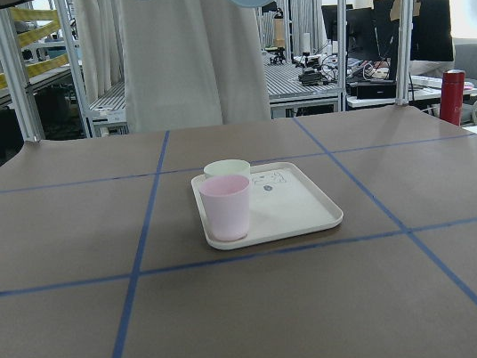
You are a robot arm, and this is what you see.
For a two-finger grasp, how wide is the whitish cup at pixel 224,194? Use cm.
6.5
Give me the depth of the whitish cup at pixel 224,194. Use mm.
645
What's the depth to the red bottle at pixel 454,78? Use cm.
123.8
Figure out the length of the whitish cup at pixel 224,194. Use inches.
4.0
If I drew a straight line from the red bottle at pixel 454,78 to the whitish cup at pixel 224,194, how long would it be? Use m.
0.906
